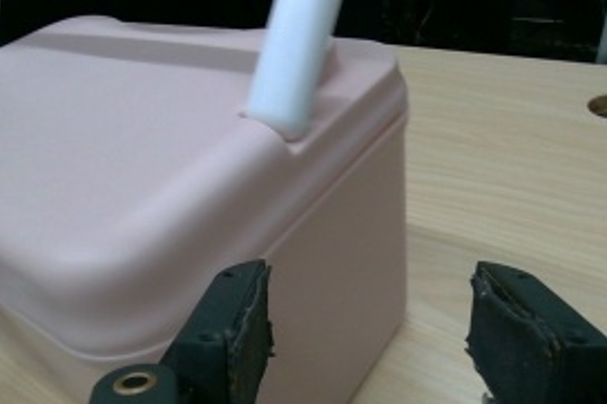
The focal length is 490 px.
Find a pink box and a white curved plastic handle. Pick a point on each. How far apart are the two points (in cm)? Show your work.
Pink box: pixel (74, 181), depth ≈ 13.3 cm
White curved plastic handle: pixel (282, 112), depth ≈ 14.1 cm
Offset across the image ≈ 6.0 cm
Depth offset = 14.1 - 13.3 = 0.8 cm
Distance = √(offset across the image² + depth offset²) = √(6.0² + 0.8²) = 6.1 cm
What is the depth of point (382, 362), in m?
0.256
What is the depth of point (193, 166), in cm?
12.9
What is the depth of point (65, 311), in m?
0.114
